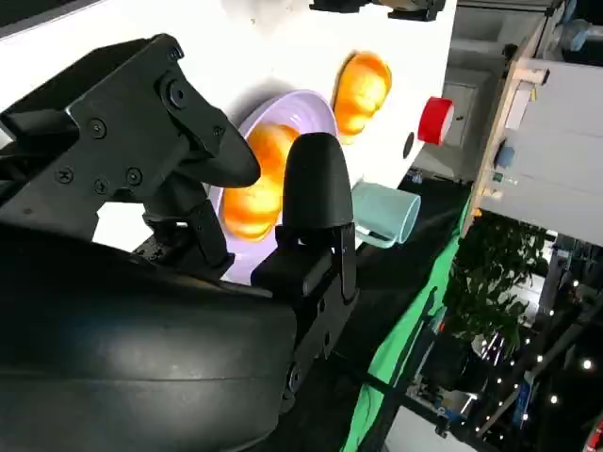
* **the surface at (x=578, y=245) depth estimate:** 4.61 metres
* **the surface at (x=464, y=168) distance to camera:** 2.31 metres
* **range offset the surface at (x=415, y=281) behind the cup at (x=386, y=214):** 0.46 metres
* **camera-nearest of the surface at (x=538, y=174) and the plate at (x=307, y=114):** The plate at (x=307, y=114)
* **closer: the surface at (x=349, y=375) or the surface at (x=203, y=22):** The surface at (x=203, y=22)
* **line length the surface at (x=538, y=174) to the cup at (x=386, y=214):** 2.20 metres
